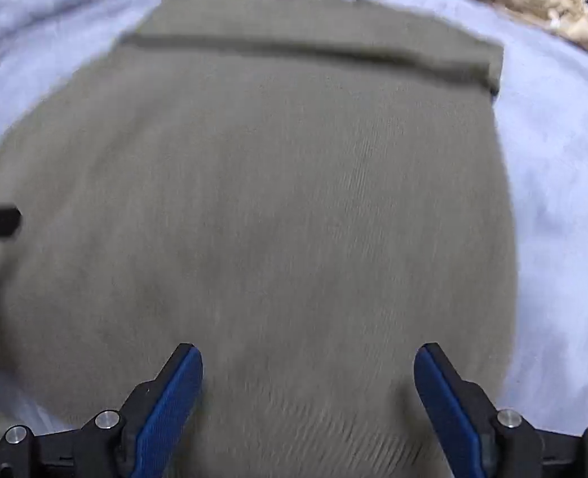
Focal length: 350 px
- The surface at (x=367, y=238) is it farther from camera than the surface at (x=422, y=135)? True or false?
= False.
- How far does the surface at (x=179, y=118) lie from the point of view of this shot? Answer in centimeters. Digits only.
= 22.7
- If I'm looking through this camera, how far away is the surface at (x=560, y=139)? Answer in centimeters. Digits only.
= 23.8
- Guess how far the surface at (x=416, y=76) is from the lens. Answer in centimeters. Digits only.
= 27.6
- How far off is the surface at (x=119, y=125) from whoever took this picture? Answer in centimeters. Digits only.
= 22.5
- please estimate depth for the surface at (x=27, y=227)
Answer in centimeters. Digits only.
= 16.7
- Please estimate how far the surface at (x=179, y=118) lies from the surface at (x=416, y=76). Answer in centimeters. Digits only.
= 20.6
